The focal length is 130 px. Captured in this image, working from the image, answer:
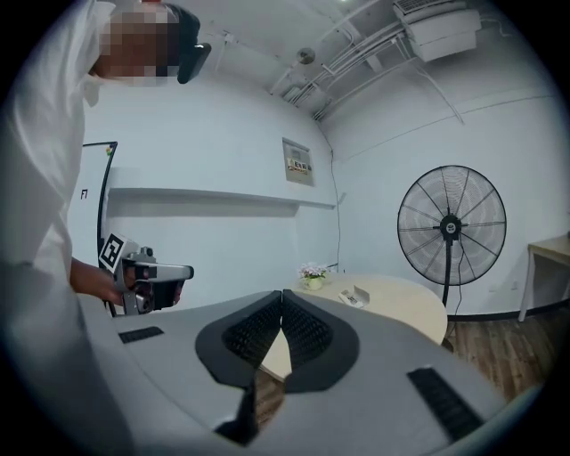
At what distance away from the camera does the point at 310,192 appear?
155.3 cm

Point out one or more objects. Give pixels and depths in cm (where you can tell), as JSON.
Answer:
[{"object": "big floor fan", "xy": [451, 229]}, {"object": "case", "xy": [356, 297], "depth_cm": 61.0}]

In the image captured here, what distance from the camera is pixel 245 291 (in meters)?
1.106

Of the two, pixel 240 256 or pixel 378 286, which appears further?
pixel 240 256

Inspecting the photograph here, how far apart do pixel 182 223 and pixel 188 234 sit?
9.5 centimetres

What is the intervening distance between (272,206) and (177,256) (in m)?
0.973

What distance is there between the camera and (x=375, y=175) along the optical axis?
1.474 m

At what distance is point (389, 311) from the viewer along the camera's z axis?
426mm

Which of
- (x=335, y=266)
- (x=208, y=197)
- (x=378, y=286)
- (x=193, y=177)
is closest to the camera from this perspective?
(x=378, y=286)

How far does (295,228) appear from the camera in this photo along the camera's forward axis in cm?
155.0

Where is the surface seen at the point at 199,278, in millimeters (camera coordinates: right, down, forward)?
(-657, 412, 902)

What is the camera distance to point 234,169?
3.373ft

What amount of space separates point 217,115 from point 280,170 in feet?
2.692

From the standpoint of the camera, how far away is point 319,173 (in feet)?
5.685

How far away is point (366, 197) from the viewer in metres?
1.599

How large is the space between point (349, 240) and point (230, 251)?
5.154 ft

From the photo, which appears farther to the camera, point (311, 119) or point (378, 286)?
point (311, 119)

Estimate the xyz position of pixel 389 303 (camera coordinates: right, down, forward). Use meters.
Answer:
(0.492, 0.366, 0.483)
